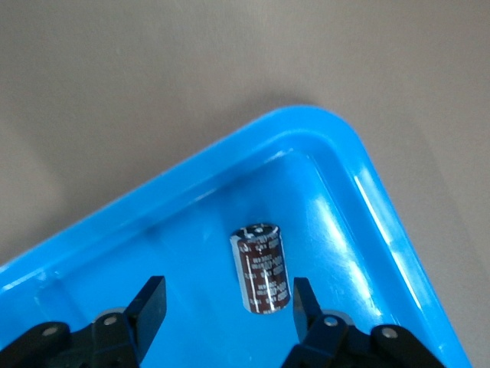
The gripper is lined up with the dark cylindrical capacitor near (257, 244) once it moves 16 mm right and 31 mm up.
The depth at the dark cylindrical capacitor is 163 mm.
